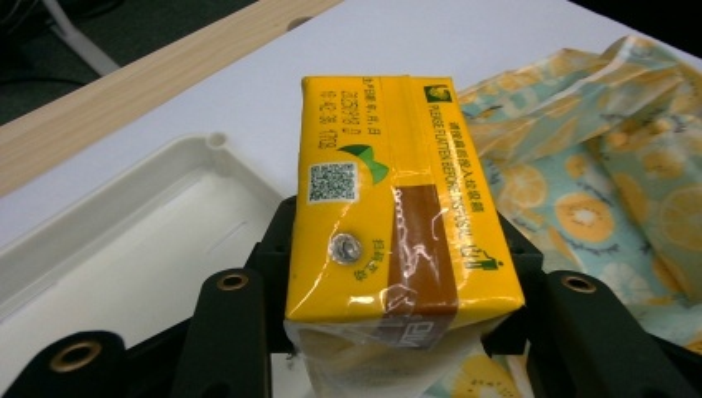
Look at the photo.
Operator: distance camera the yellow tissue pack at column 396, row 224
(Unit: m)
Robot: 0.072 m
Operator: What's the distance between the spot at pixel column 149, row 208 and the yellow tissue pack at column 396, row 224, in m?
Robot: 0.257 m
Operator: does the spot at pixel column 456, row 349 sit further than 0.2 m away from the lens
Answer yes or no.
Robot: No
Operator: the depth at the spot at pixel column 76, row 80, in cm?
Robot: 134.7 cm
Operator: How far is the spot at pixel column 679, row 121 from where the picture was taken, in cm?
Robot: 28.3 cm
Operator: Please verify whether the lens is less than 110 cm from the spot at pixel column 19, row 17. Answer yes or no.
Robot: No
